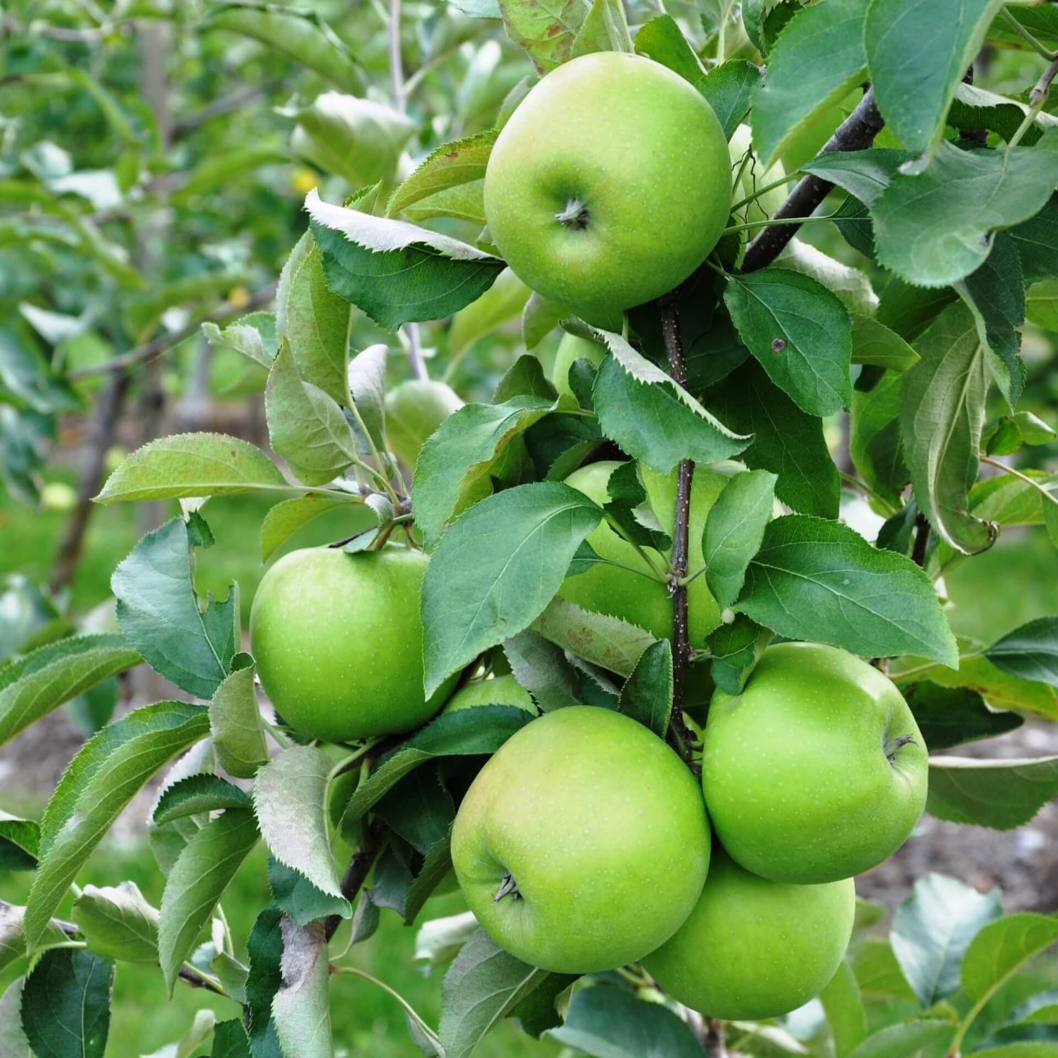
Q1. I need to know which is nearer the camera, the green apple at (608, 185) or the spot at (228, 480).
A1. the green apple at (608, 185)

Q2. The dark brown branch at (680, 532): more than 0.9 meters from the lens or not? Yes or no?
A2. no

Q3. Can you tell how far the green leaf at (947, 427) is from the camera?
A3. ~0.589 meters

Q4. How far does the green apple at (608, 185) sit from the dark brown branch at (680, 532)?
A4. ~0.109 meters

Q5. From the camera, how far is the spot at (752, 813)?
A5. ~0.532 meters

